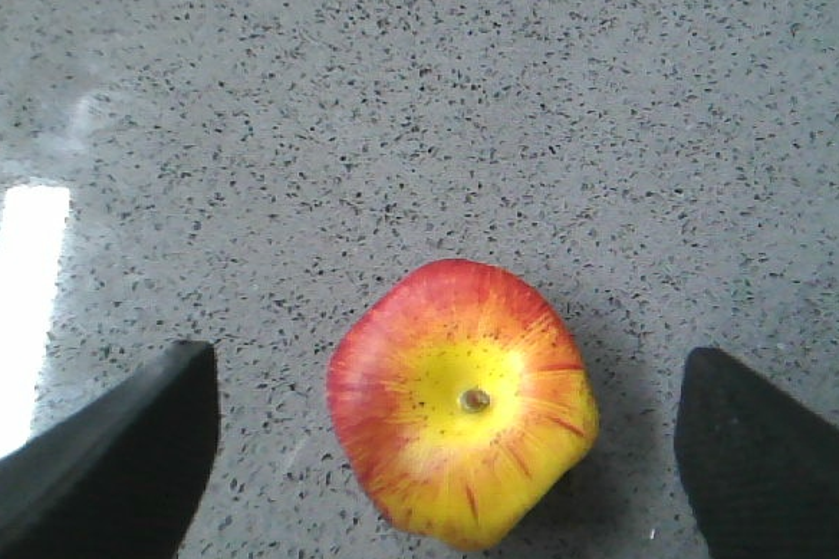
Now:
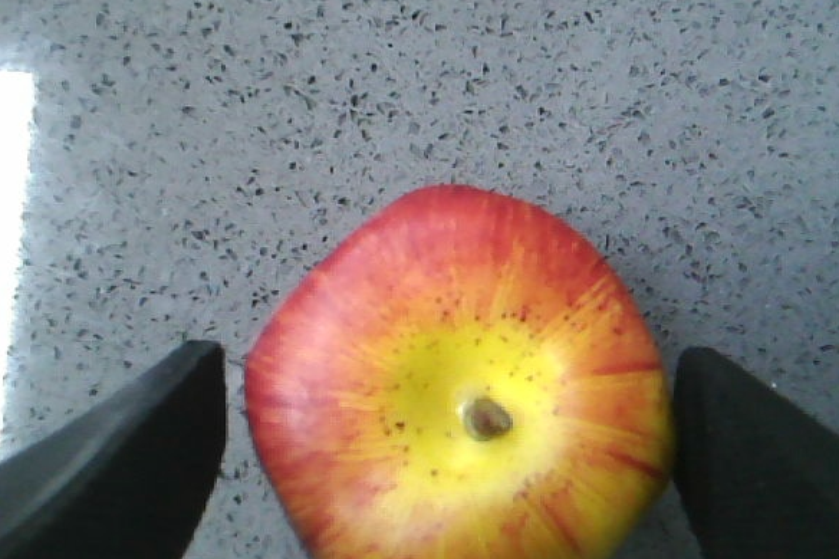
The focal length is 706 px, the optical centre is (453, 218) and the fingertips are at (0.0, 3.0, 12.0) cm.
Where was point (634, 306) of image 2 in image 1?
[567, 333]
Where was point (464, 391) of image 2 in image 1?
[461, 385]
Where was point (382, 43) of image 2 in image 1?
[407, 169]
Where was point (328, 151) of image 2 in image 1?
[369, 243]
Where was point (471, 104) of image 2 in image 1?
[470, 210]
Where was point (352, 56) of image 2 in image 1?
[386, 178]
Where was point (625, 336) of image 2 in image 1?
[559, 348]
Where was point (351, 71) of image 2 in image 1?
[385, 188]
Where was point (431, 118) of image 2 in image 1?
[441, 220]
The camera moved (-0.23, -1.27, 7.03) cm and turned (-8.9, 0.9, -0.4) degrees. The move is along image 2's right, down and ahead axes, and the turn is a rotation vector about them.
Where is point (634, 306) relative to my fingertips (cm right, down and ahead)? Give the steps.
Match in image 1: (567, 333)
Lens distortion: small
With the camera's turn undone = (567, 333) rotated by (8.9, -0.9, 0.4) degrees = (554, 223)
Parallax in y = 223 − 306 = -83 px
Pixels from centre = 223 − 218 = 5 px
Depth = (focal length × move down − pixels from centre × move ahead) ÷ parallax = (706 × (-1.27) − 5 × 7.03) ÷ (-83) = (-896.62 − 35.15) ÷ (-83) = -931.77 ÷ (-83) = 11.2 cm
Right of the camera = (x − centre x) × depth ÷ focal length = (634 − 453) × 11.2 ÷ 706 = 2.9 cm
Down from the camera = (y − centre y) × depth ÷ focal length = (306 − 218) × 11.2 ÷ 706 = 1.4 cm
Offset = (right, down, depth) − fingertips = (2.9, 1.4, 11.2) − (0.0, 3.0, 12.0) = (2.9, -1.6, -0.8) cm
If I closed now, would that point be between the fingertips? no
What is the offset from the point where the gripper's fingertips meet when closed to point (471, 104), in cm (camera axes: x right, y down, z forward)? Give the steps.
Match in image 1: (470, 210)
Lens distortion: small, but the parallax is too slight for a reliable depth
Depth by eye ≈ 16.7 cm
Right of the camera = (x − centre x) × depth ÷ focal length = (471 − 453) × 16.7 ÷ 706 = 0.4 cm
Down from the camera = (y − centre y) × depth ÷ focal length = (104 − 218) × 16.7 ÷ 706 = -2.7 cm
Offset = (right, down, depth) − fingertips = (0.4, -2.7, 16.7) − (0.0, 3.0, 12.0) = (0.4, -5.7, 4.7) cm
If I closed now, would that point be between the fingertips? no
